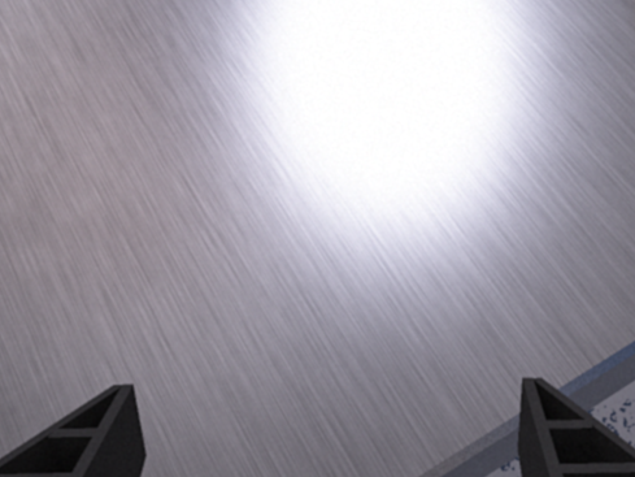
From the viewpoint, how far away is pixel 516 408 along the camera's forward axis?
18.4 centimetres

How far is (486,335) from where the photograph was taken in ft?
0.633

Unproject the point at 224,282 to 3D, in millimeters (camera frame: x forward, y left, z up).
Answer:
(206, 21, -10)

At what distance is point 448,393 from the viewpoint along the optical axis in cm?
18.7

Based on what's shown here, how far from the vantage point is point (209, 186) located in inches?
8.67

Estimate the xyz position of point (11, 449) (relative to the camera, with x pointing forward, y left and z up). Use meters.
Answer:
(0.191, 0.063, -0.043)

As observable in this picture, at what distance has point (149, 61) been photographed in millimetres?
243

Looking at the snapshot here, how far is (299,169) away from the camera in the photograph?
0.722 feet

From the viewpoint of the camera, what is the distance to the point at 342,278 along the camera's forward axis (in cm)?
20.4

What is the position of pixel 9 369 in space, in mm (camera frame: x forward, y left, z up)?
(201, 66, -28)

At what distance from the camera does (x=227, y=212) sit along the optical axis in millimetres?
216

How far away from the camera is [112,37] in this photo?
0.248 m
